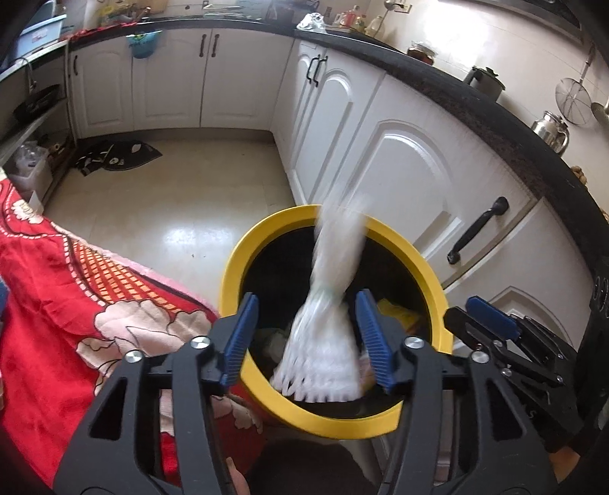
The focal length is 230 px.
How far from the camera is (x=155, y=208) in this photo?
839 millimetres

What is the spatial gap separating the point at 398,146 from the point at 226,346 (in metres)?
0.430

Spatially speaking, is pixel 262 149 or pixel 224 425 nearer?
pixel 224 425

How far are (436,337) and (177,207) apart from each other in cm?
98.5

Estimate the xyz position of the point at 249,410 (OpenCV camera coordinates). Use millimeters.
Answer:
(-42, 127, 141)

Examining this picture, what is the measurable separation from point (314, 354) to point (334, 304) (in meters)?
0.033

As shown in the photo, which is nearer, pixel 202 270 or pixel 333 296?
pixel 333 296

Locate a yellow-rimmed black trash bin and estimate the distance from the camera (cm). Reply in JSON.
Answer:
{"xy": [236, 263], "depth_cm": 21.6}

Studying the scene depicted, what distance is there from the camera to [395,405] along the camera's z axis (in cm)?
18.1

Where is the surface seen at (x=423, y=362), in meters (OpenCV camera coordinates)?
(0.039, 0.040, 0.063)

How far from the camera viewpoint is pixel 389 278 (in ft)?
1.064

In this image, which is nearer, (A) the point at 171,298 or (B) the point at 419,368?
(B) the point at 419,368

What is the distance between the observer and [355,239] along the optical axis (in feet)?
0.467

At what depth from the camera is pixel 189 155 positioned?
1.100 m

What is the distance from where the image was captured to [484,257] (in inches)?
9.59

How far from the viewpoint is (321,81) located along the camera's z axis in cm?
66.3

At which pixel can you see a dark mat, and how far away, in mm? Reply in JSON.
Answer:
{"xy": [118, 158], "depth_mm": 916}

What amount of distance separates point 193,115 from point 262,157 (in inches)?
18.73

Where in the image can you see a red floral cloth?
(57, 305)

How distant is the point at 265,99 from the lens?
1.099 metres
